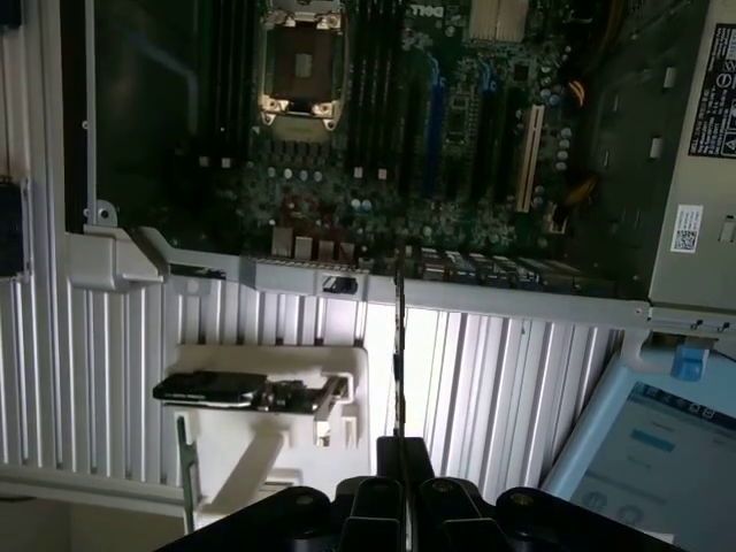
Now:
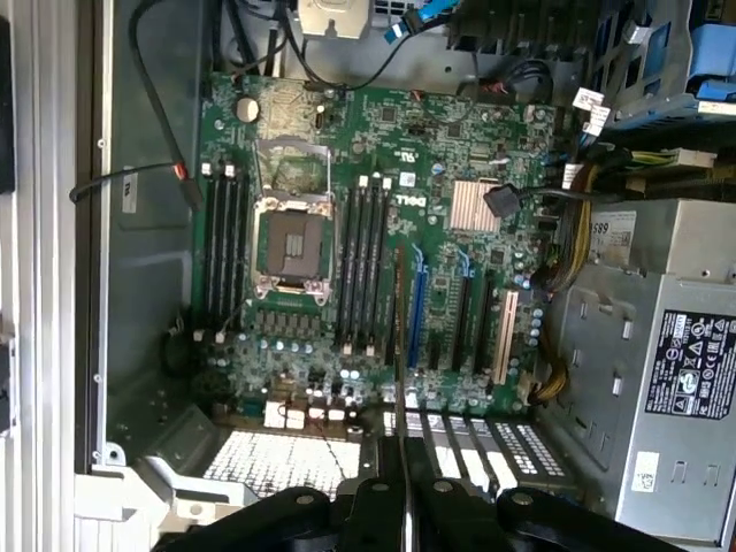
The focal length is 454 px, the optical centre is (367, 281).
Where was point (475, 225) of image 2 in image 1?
[497, 34]
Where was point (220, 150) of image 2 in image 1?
out of view
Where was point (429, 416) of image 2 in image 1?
[447, 253]
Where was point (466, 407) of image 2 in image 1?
[486, 245]
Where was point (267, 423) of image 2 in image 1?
[274, 251]
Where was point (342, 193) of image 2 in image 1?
[352, 5]
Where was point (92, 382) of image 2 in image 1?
[81, 128]
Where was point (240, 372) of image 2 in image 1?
[248, 206]
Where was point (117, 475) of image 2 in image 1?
[109, 236]
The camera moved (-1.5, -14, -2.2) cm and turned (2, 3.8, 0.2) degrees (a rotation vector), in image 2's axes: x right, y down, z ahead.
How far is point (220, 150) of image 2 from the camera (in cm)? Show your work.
Same point in image 1: out of view, so can't triangulate
Depth by eye ≈ 40.2 cm
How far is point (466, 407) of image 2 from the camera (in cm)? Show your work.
Same point in image 1: (486, 245)
Lens distortion: small
With the camera's turn undone = (486, 245) rotated by (-2, -3.8, -0.2) degrees = (454, 261)
Parallax in y = 261 - 407 = -146 px
Pixels from centre = 261 - 281 = -20 px
Depth = (focal length × move down - pixels from centre × move ahead) / parallax = (454 × (-14) - (-20) × (-2.2)) / (-146) = (-6356 - 44) / (-146) = -6400 / (-146) = 43.8 cm
